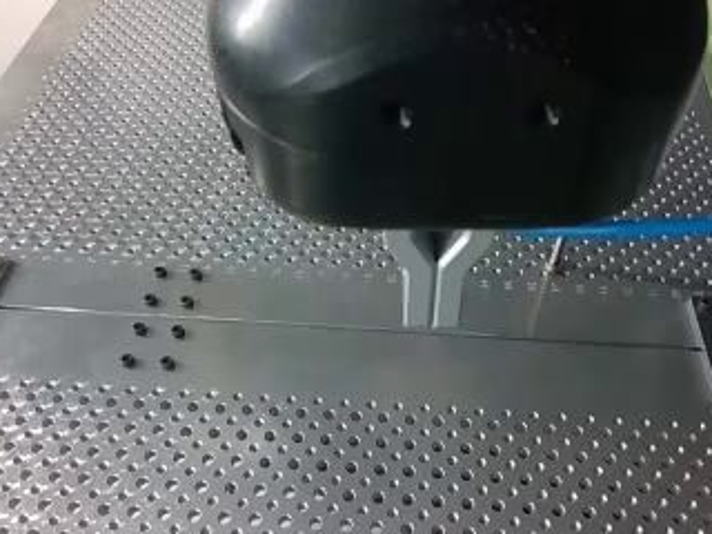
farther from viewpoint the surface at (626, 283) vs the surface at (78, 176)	surface at (78, 176)
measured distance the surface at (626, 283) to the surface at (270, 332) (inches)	12
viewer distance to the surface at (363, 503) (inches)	18
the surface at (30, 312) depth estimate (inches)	22
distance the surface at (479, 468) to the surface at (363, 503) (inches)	3
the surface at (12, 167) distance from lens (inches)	27
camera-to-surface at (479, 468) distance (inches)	18
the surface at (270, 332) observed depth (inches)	21
